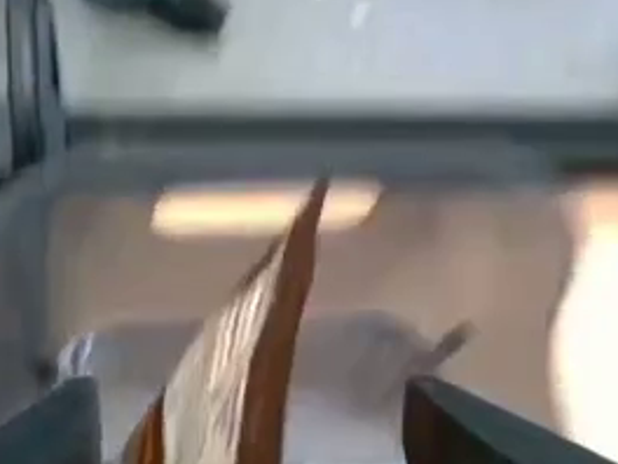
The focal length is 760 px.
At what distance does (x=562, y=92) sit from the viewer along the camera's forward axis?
4.767ft

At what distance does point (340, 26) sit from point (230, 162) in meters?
1.226

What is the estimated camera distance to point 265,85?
1.340m

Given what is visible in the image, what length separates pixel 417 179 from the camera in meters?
0.278

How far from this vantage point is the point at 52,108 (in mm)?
235

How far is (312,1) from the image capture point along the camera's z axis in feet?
4.746

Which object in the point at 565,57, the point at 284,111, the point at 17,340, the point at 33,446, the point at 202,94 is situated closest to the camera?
the point at 33,446

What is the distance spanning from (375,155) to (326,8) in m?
1.238

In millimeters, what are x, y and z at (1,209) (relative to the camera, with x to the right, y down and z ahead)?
(-95, -7, 225)

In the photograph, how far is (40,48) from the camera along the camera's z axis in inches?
9.06

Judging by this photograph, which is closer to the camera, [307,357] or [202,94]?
[307,357]

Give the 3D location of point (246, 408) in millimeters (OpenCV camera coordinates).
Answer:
(-10, 28, 118)

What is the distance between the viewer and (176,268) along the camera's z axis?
24.7 cm

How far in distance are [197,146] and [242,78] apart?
3.652ft

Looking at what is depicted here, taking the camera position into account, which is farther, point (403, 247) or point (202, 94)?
point (202, 94)

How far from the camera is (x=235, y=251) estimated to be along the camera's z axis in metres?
0.252

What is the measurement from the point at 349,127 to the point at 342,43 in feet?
3.898

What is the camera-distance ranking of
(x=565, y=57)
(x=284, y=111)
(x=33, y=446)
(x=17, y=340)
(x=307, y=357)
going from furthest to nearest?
(x=565, y=57), (x=284, y=111), (x=307, y=357), (x=17, y=340), (x=33, y=446)

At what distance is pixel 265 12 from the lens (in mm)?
1415

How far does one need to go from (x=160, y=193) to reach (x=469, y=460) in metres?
0.185

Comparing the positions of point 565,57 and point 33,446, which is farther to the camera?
point 565,57

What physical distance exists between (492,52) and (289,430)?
1334 mm

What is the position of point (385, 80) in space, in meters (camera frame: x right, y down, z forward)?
(0.125, -0.262, 1.393)
